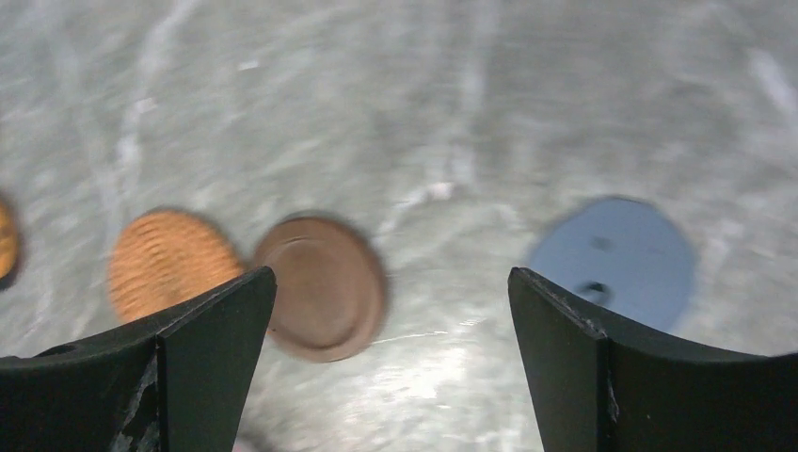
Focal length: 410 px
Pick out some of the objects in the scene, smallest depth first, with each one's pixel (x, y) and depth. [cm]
- blue round disc: [623, 256], 20.8 cm
- brown round plate: [329, 306], 24.4 cm
- brown round plate: [163, 259], 26.4 cm
- orange black round object: [9, 234], 29.5 cm

